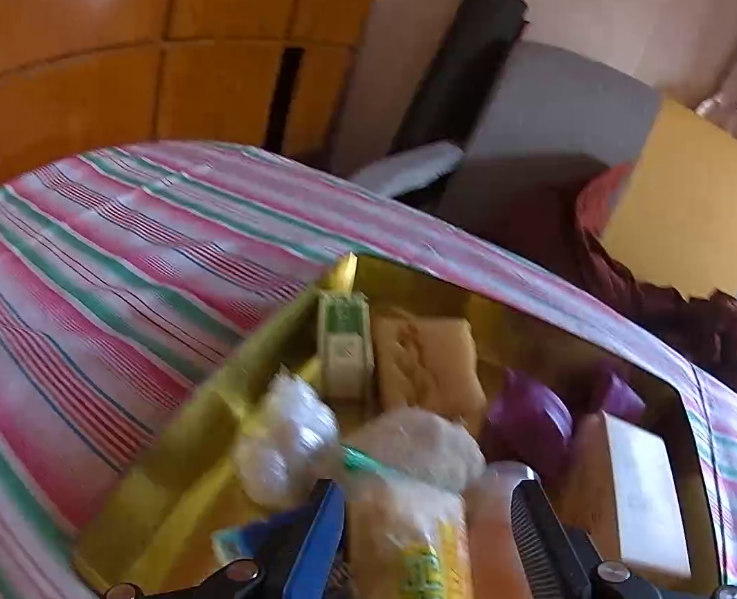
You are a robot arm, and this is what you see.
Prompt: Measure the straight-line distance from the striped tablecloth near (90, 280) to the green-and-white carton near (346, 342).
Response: 232mm

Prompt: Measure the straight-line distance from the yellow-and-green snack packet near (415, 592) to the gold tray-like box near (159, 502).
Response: 123mm

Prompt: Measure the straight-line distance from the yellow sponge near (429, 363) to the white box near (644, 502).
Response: 141mm

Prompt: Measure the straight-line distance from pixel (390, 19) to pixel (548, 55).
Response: 552mm

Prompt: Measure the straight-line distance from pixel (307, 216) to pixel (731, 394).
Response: 555mm

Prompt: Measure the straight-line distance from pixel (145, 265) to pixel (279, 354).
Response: 171mm

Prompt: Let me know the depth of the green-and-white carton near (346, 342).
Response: 250mm

